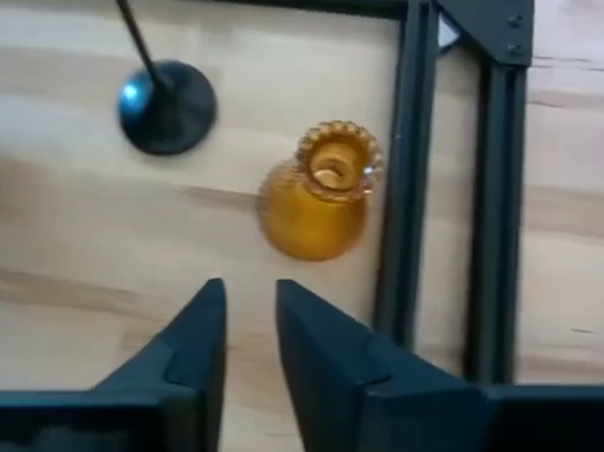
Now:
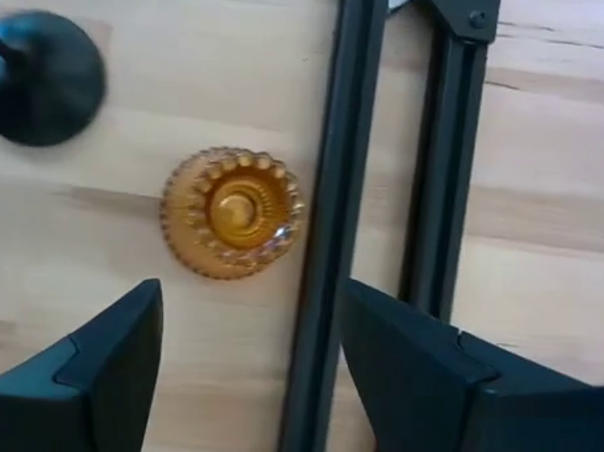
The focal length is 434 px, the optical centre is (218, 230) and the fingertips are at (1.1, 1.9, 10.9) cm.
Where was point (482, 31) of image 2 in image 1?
[520, 58]
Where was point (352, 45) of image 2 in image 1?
[411, 74]
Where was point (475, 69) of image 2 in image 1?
[518, 87]
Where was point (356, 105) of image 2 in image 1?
[418, 119]
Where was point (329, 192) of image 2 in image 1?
[400, 188]
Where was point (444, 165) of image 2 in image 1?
[498, 165]
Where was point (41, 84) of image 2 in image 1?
[172, 110]
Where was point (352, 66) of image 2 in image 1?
[412, 90]
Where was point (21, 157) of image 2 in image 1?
[153, 165]
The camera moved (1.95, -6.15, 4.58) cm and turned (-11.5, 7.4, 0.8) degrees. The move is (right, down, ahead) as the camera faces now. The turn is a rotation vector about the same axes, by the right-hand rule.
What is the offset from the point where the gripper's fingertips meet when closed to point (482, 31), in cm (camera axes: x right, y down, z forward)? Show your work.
Same point in image 1: (520, 58)
Lens distortion: small
Without the rotation = (520, 58) rotated by (11.5, -7.4, -0.8) degrees = (466, -38)
Shift in y = -38 − 31 = -69 px
Pixels from centre = -38 − 230 = -268 px
Depth = (focal length × move down − pixels from centre × move ahead) / shift = (434 × (-6.15) − (-268) × 4.58) / (-69) = (-2669.1 − (-1227.44)) / (-69) = -1441.66 / (-69) = 20.9 cm
Right of the camera ≈ 12.9 cm
Down from the camera ≈ -9.7 cm
From the fingertips = (right, down, depth) − fingertips = (12.9, -9.7, 20.9) − (1.1, 1.9, 10.9) = (11.8, -11.6, 10.0) cm
Between the fingers? no
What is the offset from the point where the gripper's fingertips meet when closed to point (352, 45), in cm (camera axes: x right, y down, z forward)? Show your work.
Same point in image 1: (411, 74)
Lens distortion: small
Without the rotation = (411, 74) rotated by (11.5, -7.4, -0.8) degrees = (359, -25)
Shift in y = -25 − 45 = -70 px
Pixels from centre = -25 − 230 = -255 px
Depth = (focal length × move down − pixels from centre × move ahead) / shift = (434 × (-6.15) − (-255) × 4.58) / (-70) = (-2669.1 − (-1167.9)) / (-70) = -1501.2 / (-70) = 21.4 cm
Right of the camera = (x − centre x) × depth / focal length = (352 − 218) × 21.4 / 434 = 6.6 cm
Down from the camera = (y − centre y) × depth / focal length = (45 − 230) × 21.4 / 434 = -9.1 cm
From the fingertips = (right, down, depth) − fingertips = (6.6, -9.1, 21.4) − (1.1, 1.9, 10.9) = (5.5, -11.0, 10.5) cm
Between the fingers? no
